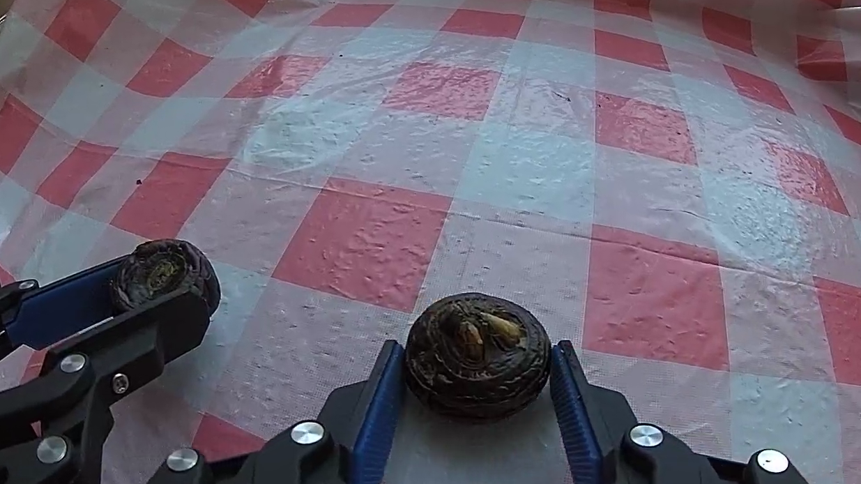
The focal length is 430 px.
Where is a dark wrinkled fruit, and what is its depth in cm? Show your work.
Pixel: (477, 353)
Edges: (407, 343), (548, 372)
Span in the image = sqrt((548 - 407)^2 + (372 - 343)^2) = 144 px
Actual span ≈ 3.9 cm
Depth = focal length * actual span / span in the image = 430 * 3.9 / 144 = 11.6 cm
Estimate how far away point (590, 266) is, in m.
0.156
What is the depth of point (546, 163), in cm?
19.2
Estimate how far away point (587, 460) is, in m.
0.076
